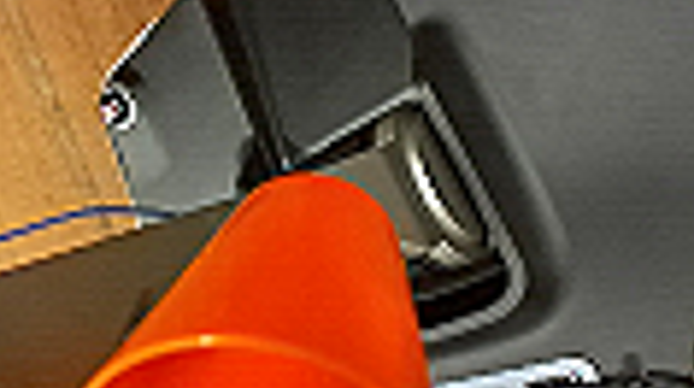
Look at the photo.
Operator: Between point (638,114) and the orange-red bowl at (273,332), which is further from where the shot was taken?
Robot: point (638,114)
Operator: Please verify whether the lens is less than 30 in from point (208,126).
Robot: yep
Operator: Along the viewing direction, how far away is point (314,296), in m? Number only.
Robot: 0.108
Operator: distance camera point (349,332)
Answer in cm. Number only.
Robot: 10.0
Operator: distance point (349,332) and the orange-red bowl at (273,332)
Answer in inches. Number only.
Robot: 0.6
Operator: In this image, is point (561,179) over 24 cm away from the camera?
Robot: yep
